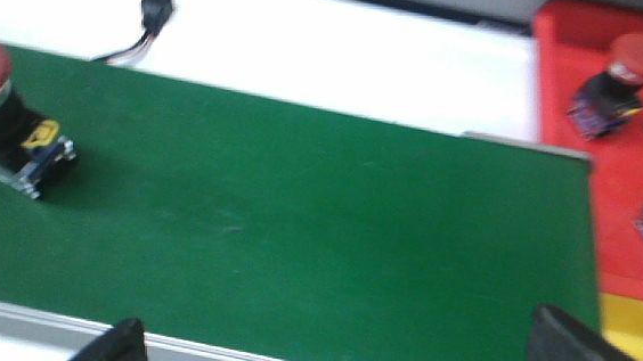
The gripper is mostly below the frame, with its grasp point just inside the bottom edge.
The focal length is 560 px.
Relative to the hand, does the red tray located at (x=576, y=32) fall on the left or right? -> right
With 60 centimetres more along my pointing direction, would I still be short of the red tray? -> nope
